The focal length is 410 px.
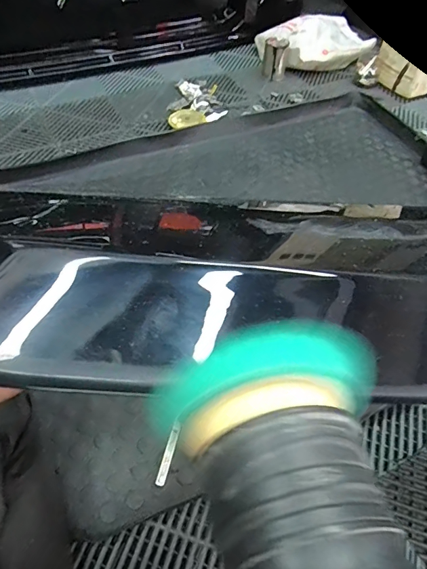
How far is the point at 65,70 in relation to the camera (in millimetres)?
1241

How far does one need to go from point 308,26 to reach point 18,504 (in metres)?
1.40

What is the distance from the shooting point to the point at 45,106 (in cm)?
114.9

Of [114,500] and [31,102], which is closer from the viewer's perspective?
[114,500]

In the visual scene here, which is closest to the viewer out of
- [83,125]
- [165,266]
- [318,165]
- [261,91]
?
[165,266]

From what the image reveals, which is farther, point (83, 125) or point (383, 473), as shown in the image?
point (83, 125)

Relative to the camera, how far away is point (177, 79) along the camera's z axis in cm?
125.0

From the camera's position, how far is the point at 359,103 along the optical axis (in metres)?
1.14

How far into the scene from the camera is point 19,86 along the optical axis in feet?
3.95

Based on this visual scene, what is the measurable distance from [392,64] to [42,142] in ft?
3.33

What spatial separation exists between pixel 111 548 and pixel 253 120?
39.18 inches

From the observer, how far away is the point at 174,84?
1226 millimetres

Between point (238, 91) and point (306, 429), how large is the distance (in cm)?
123.5

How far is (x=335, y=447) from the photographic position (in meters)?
0.16

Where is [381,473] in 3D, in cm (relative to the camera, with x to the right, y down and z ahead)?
(23.3, 26.2, 56.9)

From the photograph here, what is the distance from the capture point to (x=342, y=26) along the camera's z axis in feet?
4.60

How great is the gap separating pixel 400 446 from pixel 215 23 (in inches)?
58.11

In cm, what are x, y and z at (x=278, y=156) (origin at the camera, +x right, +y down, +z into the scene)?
(16.5, -32.4, 103.4)

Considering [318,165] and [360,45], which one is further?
[360,45]

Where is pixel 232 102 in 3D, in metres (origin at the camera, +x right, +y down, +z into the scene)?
(0.055, -0.520, 1.174)

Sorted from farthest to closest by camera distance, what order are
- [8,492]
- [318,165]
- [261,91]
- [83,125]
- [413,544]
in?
[261,91] → [83,125] → [318,165] → [413,544] → [8,492]

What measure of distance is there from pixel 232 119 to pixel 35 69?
2.024 ft

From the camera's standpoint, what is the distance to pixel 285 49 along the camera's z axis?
1.21m
